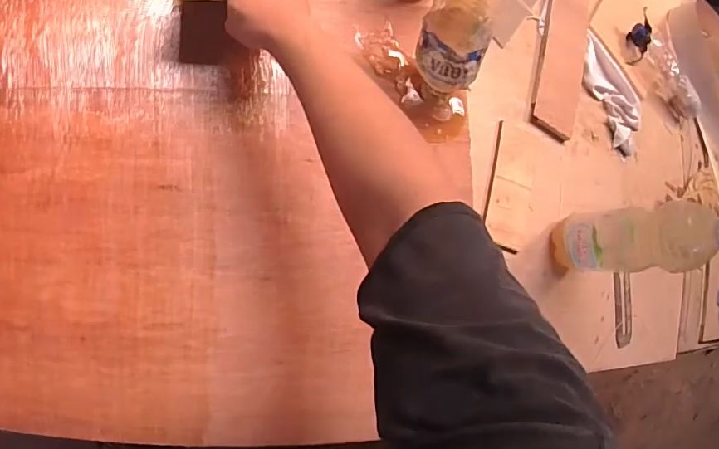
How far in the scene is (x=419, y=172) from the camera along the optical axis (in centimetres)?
39.7

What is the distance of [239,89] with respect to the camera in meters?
0.614

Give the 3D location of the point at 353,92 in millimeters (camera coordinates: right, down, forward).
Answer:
(-2, -112, 430)

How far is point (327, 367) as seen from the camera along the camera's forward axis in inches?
24.92

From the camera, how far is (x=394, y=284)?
0.342m

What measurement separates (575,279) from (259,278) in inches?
20.47

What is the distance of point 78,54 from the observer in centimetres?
54.8

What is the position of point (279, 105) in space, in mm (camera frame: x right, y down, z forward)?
(-98, -152, 636)

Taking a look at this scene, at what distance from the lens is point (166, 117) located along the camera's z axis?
0.583 meters

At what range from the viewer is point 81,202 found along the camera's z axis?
54.5 centimetres

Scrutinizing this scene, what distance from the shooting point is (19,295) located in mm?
511

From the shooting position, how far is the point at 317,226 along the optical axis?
636mm

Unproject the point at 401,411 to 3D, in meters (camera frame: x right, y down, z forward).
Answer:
(0.029, 0.106, 0.284)
